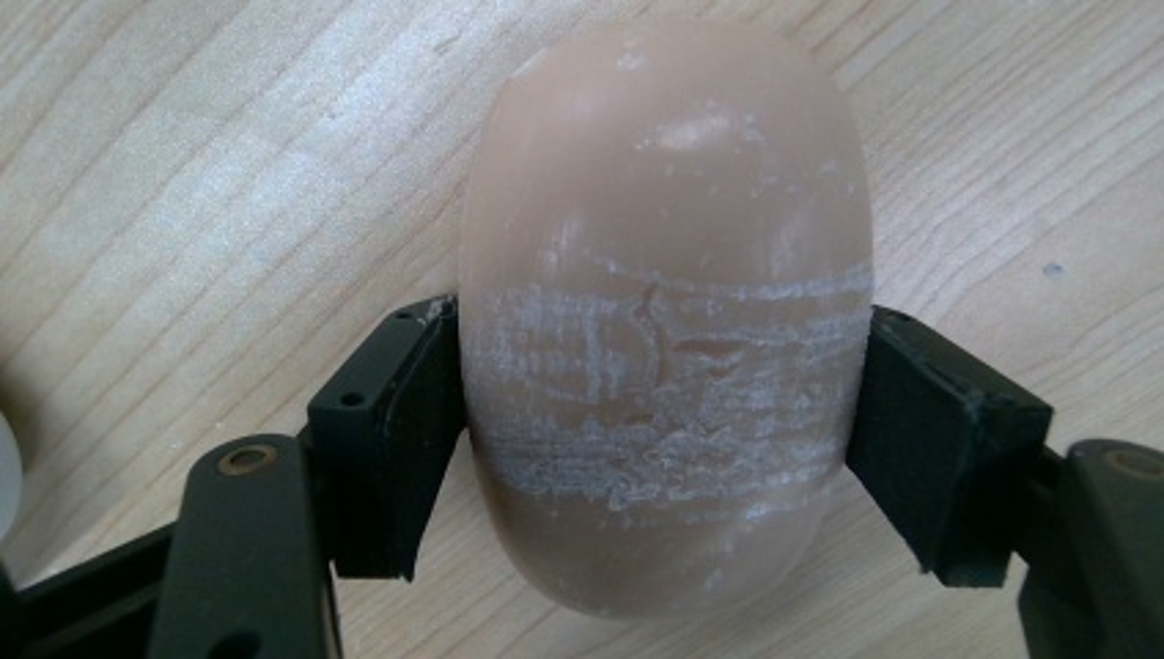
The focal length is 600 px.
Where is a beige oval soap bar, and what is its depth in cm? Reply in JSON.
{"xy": [668, 270], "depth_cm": 6.6}
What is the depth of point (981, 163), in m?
0.096
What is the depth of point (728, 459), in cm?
7.2
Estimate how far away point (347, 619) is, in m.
0.121
